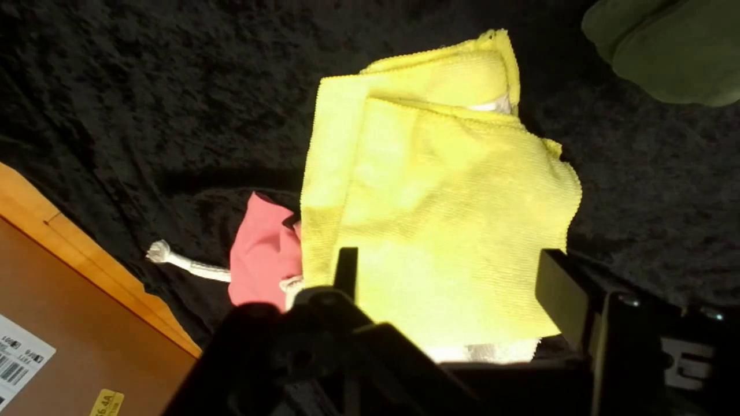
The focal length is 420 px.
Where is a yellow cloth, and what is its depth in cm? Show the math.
Location: (439, 190)
Edges: (305, 168), (576, 212)
Span in the image = √((576 - 305)² + (212 - 168)²) = 275 px
Actual span ≈ 18.9 cm
Depth = focal length · actual span / span in the image = 420 · 18.9 / 275 = 28.9 cm
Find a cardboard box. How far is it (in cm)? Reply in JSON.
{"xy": [86, 324], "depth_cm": 47.8}
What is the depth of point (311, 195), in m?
0.312
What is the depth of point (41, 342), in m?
0.439
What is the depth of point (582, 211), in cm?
30.9
